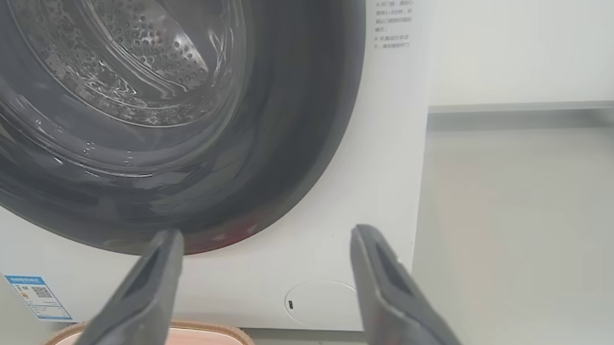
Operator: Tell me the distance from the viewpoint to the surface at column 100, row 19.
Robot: 0.410 m.
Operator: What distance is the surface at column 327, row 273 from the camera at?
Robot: 0.530 m.
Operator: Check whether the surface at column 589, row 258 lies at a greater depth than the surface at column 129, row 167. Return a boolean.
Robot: True
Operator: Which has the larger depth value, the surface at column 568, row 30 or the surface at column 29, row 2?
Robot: The surface at column 568, row 30.
